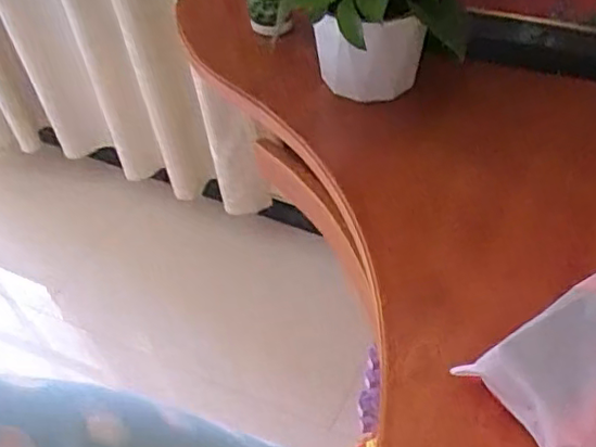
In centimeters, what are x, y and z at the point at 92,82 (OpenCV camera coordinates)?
(-46.7, -31.5, 171.2)

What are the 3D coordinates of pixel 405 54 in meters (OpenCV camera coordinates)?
(0.144, -0.212, 0.882)

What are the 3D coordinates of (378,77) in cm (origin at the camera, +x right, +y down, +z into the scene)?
(11.5, -19.3, 93.3)

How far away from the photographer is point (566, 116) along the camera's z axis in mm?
861

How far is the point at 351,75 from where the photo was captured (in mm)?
950

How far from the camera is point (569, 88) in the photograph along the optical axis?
899 millimetres

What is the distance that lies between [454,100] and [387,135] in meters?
0.106

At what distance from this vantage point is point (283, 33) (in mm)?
1022

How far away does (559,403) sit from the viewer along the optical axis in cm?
54.2

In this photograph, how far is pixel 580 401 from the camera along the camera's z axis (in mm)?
536

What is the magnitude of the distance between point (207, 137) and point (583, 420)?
120.8 cm

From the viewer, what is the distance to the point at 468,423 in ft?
1.930

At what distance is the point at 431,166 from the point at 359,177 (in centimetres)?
13.3

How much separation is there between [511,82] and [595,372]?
468 millimetres

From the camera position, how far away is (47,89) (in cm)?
191.3

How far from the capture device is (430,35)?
847 millimetres
